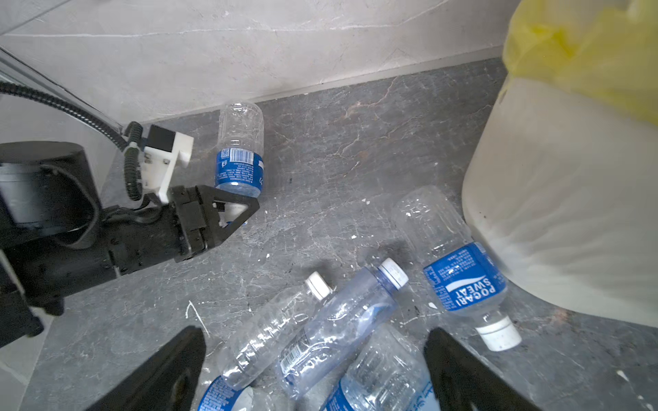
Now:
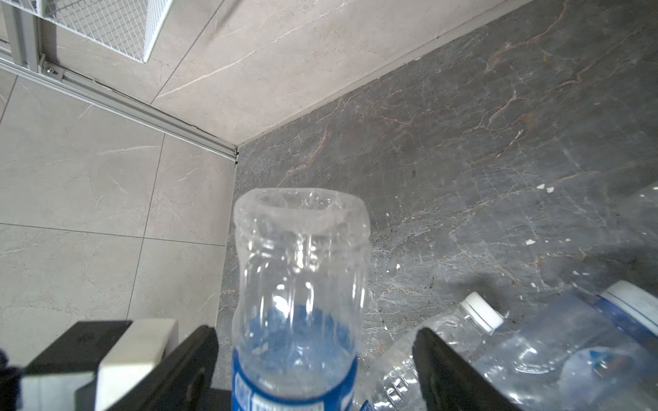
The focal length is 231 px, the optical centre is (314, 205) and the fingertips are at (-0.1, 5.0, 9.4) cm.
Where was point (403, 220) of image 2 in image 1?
[277, 217]
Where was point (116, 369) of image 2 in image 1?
out of view
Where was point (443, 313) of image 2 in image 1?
[295, 291]
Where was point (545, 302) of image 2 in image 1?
[354, 277]
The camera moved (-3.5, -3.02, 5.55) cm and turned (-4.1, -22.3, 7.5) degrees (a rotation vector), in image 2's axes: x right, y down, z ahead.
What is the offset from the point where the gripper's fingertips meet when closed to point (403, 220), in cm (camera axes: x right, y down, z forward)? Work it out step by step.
Match in image 1: (277, 217)
Lens distortion: small
With the camera's turn undone = (277, 217) rotated by (4.1, 22.3, -7.5) degrees = (369, 199)
Parallax in x = 369 - 403 = -34 px
Pixels from centre = 369 - 314 = 55 px
Depth = (focal length × move right - pixels from centre × move ahead) / parallax = (231 × (-3.5) - 55 × 5.55) / (-34) = (-808.5 - 305.25) / (-34) = -1113.75 / (-34) = 32.8 cm
Right of the camera = (x - centre x) × depth / focal length = (403 - 314) × 32.8 / 231 = 12.6 cm
Down from the camera = (y - centre y) × depth / focal length = (220 - 205) × 32.8 / 231 = 2.1 cm
Offset = (right, down, depth) - fingertips = (12.6, 2.1, 32.8) - (-0.1, 5.0, 9.4) = (12.7, -2.9, 23.4) cm
If I closed now, would that point be between the fingertips? no
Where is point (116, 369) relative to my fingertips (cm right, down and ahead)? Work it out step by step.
Match in image 1: out of view, so can't triangulate
Depth by eye ≈ 9.2 cm
Right of the camera ≈ -7.9 cm
Down from the camera ≈ 6.1 cm
Offset = (right, down, depth) - fingertips = (-7.9, 6.1, 9.2) - (-0.1, 5.0, 9.4) = (-7.8, 1.1, -0.2) cm
If I closed now, would that point be between the fingertips? no
